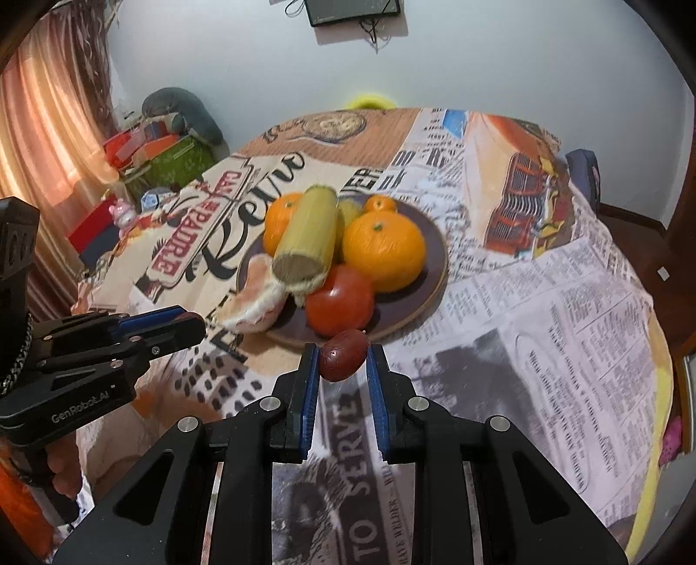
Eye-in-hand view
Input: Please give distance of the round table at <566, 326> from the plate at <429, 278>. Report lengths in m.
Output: 0.126
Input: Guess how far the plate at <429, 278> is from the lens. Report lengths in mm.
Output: 205
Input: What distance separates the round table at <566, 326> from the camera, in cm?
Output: 15.7
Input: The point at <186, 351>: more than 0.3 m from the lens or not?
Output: No.
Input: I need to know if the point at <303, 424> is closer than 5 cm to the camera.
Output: No.
